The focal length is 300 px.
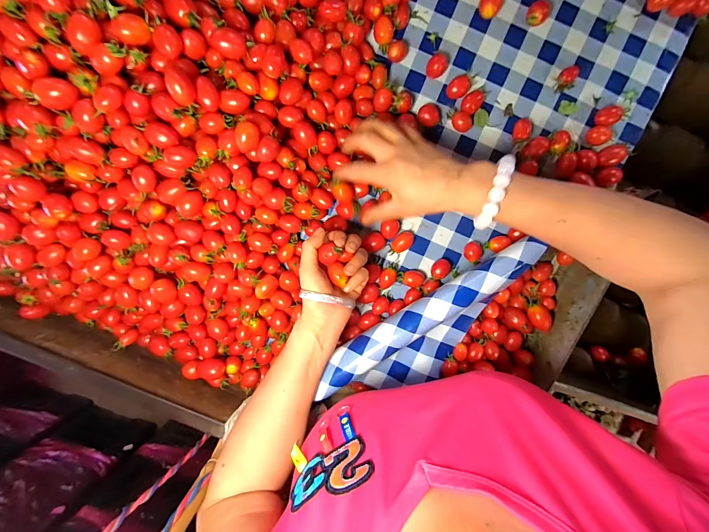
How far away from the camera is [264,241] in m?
0.390

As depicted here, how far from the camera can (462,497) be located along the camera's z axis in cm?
20.3

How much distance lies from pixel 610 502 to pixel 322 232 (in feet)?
1.044

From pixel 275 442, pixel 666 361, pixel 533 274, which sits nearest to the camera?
pixel 666 361

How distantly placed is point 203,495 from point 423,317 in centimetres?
30.6

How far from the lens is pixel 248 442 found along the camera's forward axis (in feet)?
1.089

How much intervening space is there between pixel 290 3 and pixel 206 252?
0.310 meters

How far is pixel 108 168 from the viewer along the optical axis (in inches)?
13.07

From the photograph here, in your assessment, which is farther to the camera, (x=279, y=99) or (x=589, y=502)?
(x=279, y=99)

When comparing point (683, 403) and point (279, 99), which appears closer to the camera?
point (683, 403)

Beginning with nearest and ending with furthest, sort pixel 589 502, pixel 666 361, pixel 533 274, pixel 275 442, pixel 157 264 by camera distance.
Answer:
1. pixel 589 502
2. pixel 666 361
3. pixel 275 442
4. pixel 157 264
5. pixel 533 274

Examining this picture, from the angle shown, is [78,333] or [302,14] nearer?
[302,14]

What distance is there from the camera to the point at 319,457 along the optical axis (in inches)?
10.53

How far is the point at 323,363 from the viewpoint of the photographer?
0.359 m

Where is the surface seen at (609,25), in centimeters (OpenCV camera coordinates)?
(33.1, -31.1, 39.2)

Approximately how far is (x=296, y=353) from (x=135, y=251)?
244mm

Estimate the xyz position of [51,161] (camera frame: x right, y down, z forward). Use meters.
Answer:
(-0.338, -0.116, 0.337)

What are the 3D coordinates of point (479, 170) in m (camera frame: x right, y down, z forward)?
(0.125, -0.095, 0.304)

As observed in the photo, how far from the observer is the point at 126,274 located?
383 mm

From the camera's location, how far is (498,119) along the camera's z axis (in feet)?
1.340

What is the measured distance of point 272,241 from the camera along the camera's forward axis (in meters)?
0.397

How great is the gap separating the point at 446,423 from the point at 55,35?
50.0 centimetres

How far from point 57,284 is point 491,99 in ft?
2.022
